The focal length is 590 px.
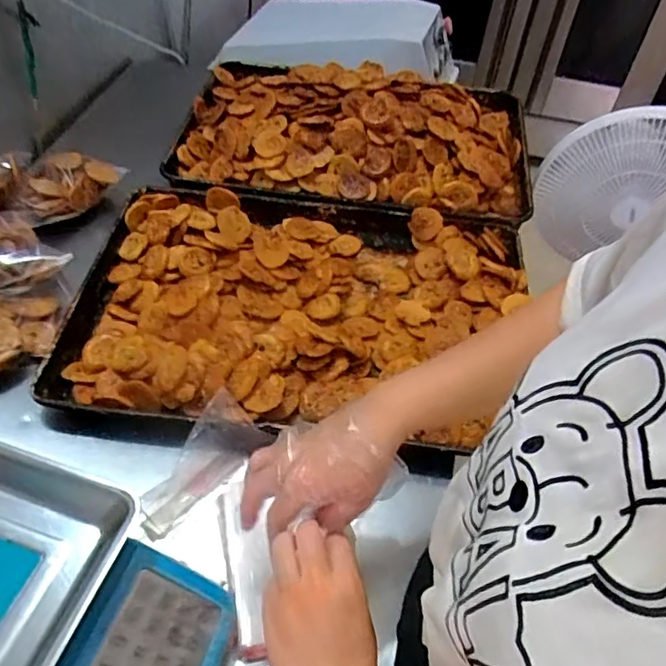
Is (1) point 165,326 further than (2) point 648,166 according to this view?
No

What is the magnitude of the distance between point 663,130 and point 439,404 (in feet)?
2.577

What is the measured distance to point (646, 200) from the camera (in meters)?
1.037

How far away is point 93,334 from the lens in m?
0.765

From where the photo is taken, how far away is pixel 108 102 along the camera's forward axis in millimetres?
1251

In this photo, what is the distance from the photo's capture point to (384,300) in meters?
0.846

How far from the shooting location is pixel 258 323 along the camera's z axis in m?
0.775

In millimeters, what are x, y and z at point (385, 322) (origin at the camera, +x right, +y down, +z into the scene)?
(73, -15, 810)

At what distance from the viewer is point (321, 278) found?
2.688 feet

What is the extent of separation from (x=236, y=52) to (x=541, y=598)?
1355mm

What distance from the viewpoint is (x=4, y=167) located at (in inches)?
34.00

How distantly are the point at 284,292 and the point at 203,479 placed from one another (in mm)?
292

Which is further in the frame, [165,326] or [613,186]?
[613,186]

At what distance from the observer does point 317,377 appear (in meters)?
0.729

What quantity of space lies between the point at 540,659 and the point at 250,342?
55.9 cm

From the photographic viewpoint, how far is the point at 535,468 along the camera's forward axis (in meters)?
0.270

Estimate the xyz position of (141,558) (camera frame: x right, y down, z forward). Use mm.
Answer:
(-171, 202, 525)

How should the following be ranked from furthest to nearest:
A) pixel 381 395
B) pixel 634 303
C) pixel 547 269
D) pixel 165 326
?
1. pixel 547 269
2. pixel 165 326
3. pixel 381 395
4. pixel 634 303

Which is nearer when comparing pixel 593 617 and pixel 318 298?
pixel 593 617

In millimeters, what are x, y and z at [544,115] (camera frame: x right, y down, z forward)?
(823, -849, 2286)

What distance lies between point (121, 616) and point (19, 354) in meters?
0.380

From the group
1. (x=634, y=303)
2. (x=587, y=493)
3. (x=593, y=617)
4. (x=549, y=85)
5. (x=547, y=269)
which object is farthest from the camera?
(x=549, y=85)

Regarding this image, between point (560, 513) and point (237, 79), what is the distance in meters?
1.118
